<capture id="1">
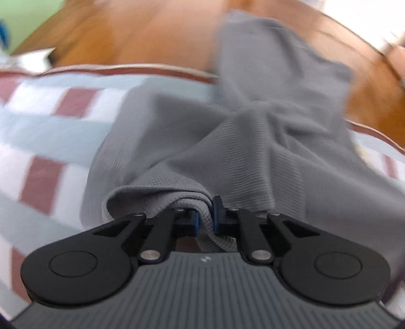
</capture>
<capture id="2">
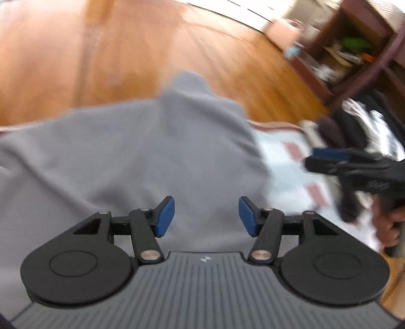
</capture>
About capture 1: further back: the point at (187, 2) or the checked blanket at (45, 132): the point at (187, 2)
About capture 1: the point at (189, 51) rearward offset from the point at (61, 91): 8 centimeters
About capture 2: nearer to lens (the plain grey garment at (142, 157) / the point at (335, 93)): the plain grey garment at (142, 157)
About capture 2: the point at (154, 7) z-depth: 63 centimeters
